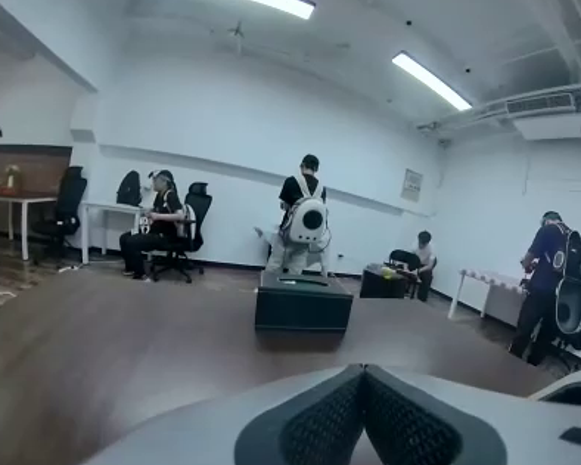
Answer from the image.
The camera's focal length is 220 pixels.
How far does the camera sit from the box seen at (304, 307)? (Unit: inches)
19 inches

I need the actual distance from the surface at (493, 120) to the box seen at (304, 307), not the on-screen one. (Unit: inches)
176 inches

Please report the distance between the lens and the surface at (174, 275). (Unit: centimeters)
303 centimeters

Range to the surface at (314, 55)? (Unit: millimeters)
3046 millimeters

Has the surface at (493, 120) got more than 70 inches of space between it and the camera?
Yes

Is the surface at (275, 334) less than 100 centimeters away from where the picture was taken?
Yes

